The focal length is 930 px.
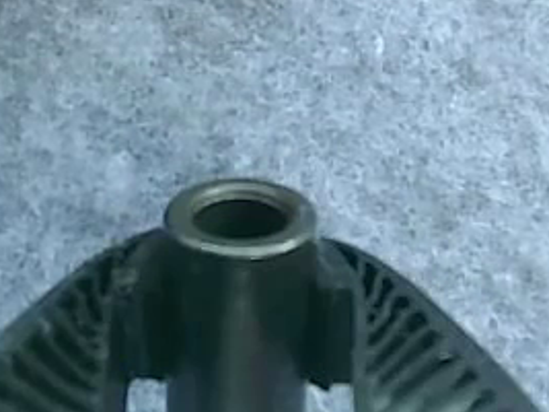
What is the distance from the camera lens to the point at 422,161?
15.6 centimetres

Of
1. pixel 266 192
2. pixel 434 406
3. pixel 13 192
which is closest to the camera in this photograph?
pixel 434 406

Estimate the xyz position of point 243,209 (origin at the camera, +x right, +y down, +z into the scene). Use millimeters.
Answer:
(-4, 0, 120)

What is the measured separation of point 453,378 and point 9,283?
0.257 ft

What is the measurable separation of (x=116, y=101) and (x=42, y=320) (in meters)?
0.06

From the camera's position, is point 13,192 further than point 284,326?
Yes

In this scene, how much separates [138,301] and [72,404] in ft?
0.06

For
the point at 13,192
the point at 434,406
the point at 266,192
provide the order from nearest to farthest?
the point at 434,406 → the point at 266,192 → the point at 13,192

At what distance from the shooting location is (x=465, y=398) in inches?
3.79

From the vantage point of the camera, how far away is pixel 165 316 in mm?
116

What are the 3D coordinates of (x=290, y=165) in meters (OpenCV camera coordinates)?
(0.003, -0.007, 0.155)

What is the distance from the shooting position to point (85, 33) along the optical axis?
15.8 centimetres

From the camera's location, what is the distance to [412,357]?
0.334 feet

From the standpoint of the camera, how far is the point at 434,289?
152mm

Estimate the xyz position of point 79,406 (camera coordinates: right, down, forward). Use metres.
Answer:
(-0.019, 0.019, 0.097)

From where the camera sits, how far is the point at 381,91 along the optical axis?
0.518 ft

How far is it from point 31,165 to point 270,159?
0.04 m

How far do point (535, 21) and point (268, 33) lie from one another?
0.155 ft

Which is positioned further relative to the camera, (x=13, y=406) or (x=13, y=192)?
(x=13, y=192)

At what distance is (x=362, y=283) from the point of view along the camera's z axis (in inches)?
4.55

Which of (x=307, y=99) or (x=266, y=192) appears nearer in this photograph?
(x=266, y=192)

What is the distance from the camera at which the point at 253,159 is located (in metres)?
0.15
